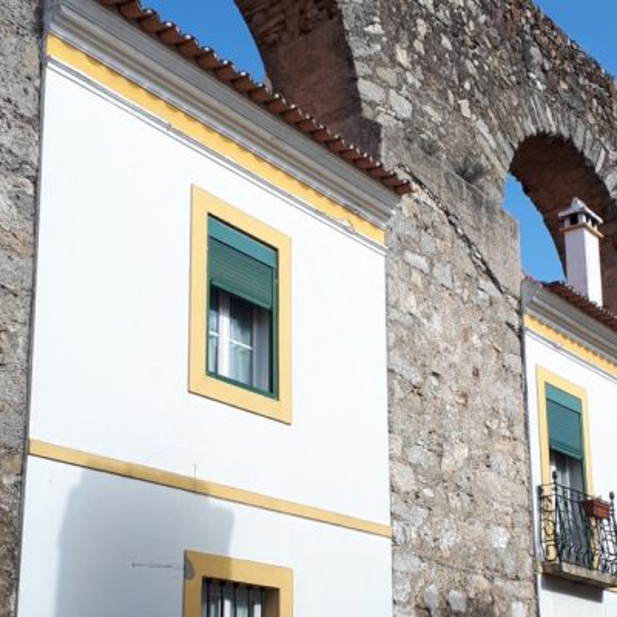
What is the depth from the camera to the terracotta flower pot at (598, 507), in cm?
1159.4
